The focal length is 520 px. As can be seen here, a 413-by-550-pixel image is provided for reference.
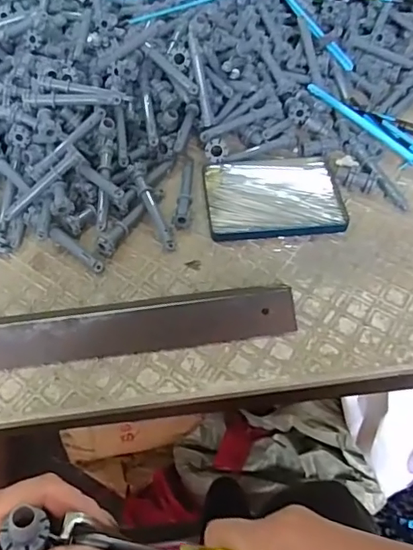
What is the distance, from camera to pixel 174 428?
105.4cm

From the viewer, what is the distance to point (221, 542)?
283mm

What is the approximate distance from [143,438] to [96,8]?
775mm

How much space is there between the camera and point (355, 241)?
1.594ft

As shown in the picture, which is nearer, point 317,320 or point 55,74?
point 317,320

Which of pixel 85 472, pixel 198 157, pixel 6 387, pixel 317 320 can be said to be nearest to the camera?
pixel 6 387

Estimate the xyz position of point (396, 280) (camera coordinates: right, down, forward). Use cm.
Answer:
(16.2, 0.4, 46.1)

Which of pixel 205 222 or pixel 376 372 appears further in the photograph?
pixel 205 222

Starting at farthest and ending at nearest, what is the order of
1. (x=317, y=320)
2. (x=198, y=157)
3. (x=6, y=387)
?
(x=198, y=157) → (x=317, y=320) → (x=6, y=387)

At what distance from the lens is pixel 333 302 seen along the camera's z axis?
1.468 feet

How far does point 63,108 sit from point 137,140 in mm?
82

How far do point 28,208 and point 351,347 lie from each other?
1.023 feet

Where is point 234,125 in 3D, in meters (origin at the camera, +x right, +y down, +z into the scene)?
(0.029, -0.159, 0.546)

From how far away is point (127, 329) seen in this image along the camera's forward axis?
16.34 inches

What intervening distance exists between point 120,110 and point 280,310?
263 mm

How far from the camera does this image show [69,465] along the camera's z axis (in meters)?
1.073

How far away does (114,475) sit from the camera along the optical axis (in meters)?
1.062

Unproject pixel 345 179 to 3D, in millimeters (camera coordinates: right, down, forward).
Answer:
(134, -94, 516)

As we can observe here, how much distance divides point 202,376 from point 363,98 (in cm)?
38.5

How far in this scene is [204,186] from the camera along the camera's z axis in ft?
1.682

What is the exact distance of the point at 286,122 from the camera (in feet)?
1.812

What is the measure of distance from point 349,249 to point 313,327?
0.091m

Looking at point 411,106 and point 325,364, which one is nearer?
point 325,364
